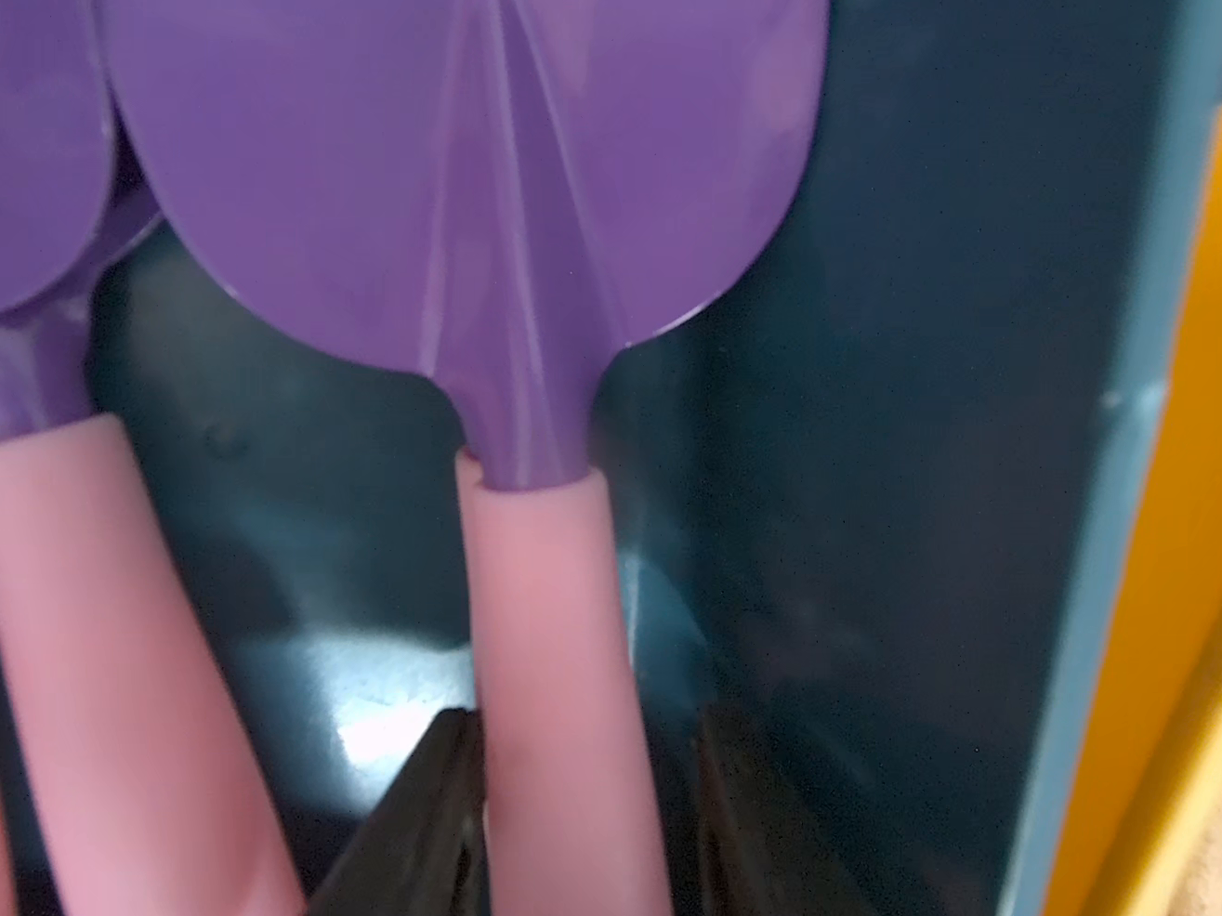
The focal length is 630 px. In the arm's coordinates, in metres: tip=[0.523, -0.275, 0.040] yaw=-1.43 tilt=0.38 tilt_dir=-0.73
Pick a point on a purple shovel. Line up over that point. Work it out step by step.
Purple shovel: pixel (466, 53)
Where the gripper would land: (589, 739)
Error right in the image ≈ -0.015 m
Error up in the image ≈ 0.088 m
Image right, in the arm's axes = (cos(yaw), sin(yaw)) = (cos(-1.43), sin(-1.43)) = (0.140, -0.990)
Image up, in the arm's axes = (-sin(yaw), cos(yaw)) = (0.990, 0.140)
Move = error right * image right + error up * image up = -0.015 * (0.140, -0.990) + 0.088 * (0.990, 0.140) = (0.085, 0.027) m
Target = tip + move = (0.523, -0.275) + (0.085, 0.027) = (0.608, -0.248) m
Length of the move = sqrt(0.085^2 + 0.027^2) = 0.089 m
Lined up before moving (within 0.02 m)? 0.089 >= 0.02, so no
